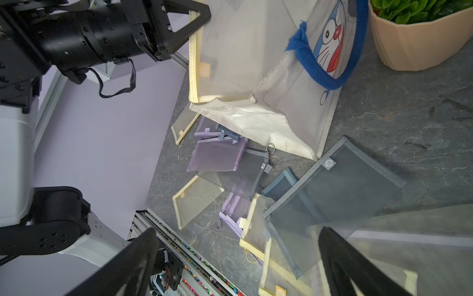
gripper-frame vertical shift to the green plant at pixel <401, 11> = up: 13.7 cm
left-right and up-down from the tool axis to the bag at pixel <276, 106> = right: 5.0 cm / up: 3.1 cm
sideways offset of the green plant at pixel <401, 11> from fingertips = right: 21.9 cm
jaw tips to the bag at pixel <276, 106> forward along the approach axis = 15.5 cm
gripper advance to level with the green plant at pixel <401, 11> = 21.2 cm
